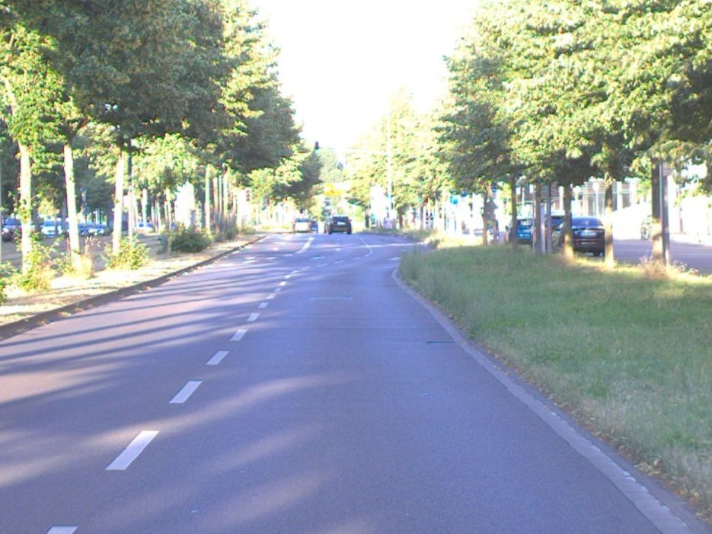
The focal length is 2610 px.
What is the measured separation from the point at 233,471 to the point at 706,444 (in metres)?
2.81

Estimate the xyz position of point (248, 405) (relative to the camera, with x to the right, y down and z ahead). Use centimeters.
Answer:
(-86, 110, 2089)

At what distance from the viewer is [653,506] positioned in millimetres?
13366

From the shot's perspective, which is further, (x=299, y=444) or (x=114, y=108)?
(x=114, y=108)

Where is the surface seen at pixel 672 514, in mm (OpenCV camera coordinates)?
(1575, 1226, 13000)

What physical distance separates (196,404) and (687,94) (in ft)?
63.0

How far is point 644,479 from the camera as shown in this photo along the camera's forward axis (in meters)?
14.8

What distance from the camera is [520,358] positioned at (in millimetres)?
27913

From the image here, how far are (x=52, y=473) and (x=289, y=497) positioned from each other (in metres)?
1.98

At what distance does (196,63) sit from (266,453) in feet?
147

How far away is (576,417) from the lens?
1943 cm

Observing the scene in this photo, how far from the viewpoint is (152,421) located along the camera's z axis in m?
19.3

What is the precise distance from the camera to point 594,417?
19148mm

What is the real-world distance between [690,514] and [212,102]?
56465 mm

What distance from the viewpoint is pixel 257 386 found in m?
23.4

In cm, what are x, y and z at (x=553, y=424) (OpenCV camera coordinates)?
(142, 113, 1877)

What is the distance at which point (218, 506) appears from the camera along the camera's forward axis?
13.4m

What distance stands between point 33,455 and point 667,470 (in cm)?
409

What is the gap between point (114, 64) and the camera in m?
48.9
